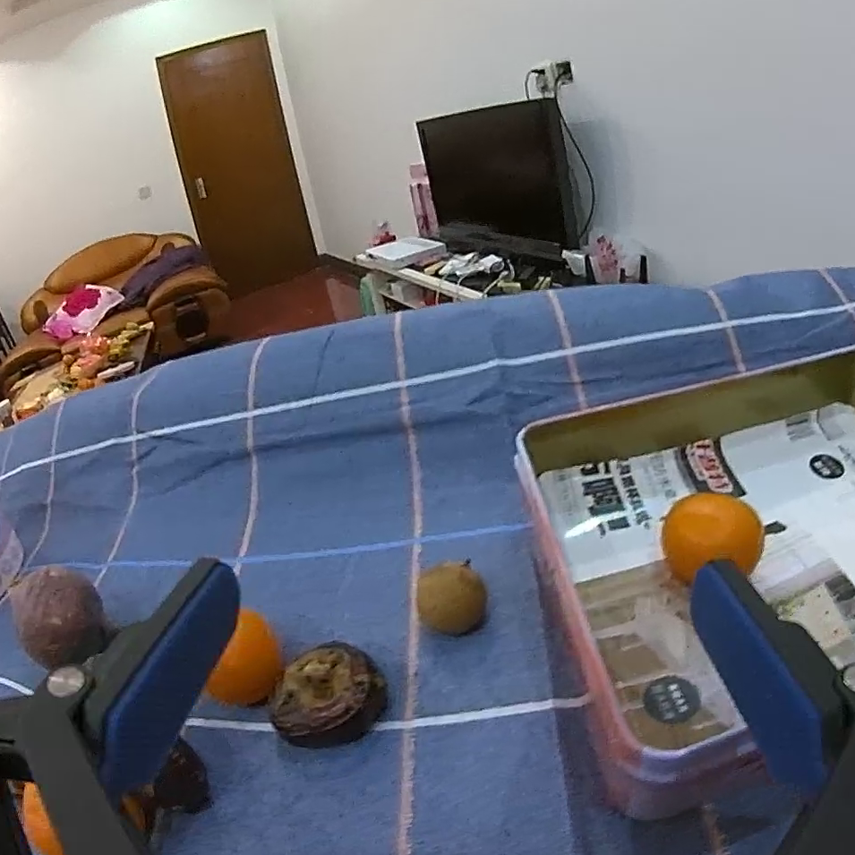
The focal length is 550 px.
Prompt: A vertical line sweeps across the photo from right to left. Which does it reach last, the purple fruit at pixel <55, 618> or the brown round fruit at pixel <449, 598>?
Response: the purple fruit

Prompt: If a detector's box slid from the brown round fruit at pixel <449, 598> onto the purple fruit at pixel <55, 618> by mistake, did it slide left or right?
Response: left

